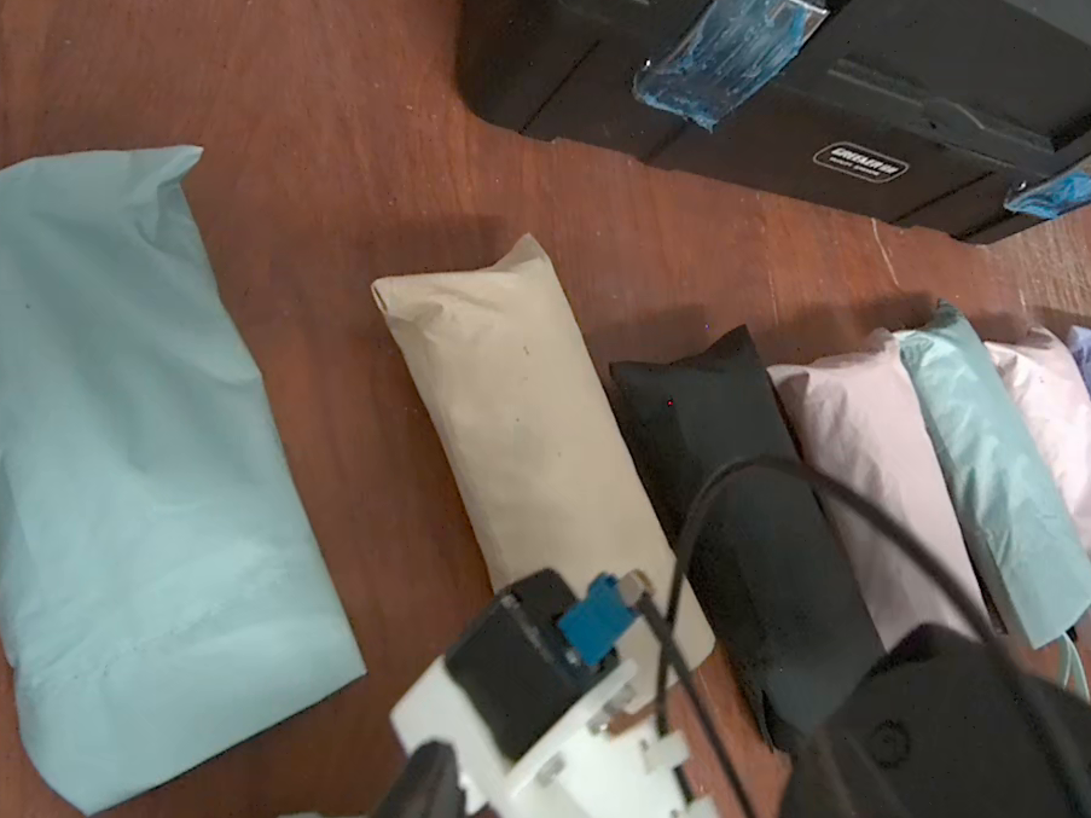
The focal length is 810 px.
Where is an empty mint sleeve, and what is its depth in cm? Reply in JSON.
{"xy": [100, 458], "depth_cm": 23.2}
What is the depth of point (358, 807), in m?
0.263
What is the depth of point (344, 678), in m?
0.255
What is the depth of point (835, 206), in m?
0.491
